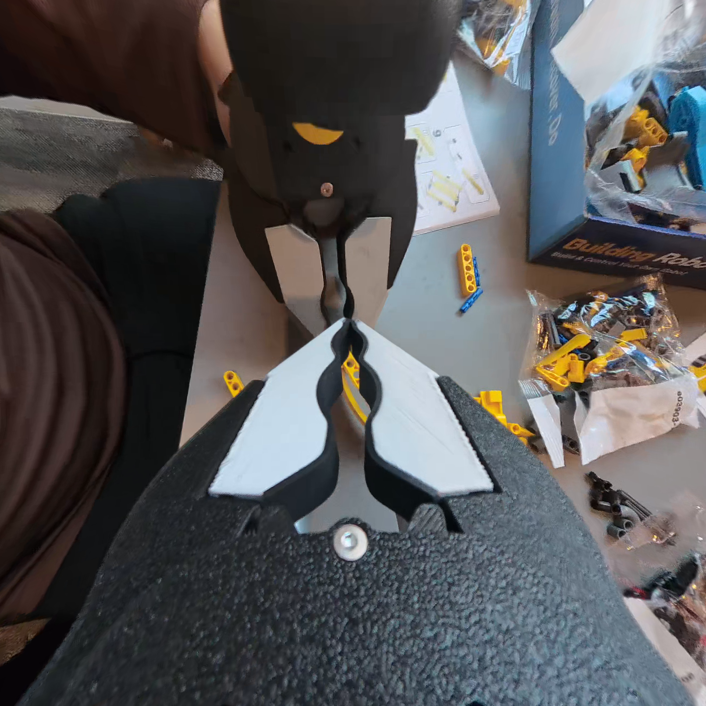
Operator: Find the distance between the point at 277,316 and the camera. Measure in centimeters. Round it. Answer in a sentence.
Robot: It's 22 cm away.
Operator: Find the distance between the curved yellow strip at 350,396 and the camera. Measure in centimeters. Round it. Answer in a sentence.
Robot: It's 20 cm away.
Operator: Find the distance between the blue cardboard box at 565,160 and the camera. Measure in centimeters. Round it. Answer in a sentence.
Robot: It's 21 cm away.
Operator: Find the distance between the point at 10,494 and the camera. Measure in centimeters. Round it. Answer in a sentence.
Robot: It's 20 cm away.
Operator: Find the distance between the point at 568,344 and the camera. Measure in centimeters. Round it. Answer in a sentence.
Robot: It's 22 cm away.
